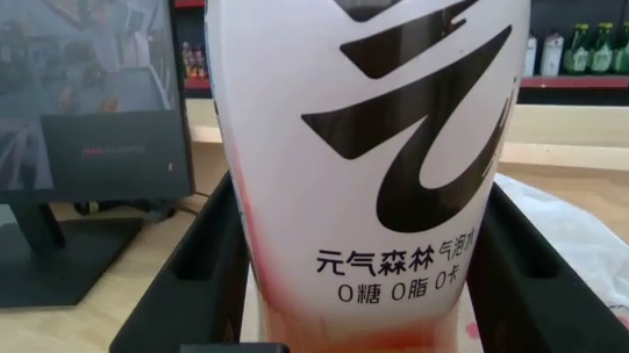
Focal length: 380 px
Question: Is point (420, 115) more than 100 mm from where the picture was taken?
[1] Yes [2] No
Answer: 2

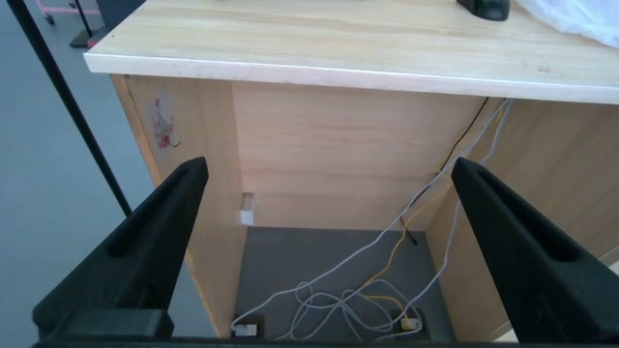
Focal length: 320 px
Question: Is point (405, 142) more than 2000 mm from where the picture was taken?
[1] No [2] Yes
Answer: 1

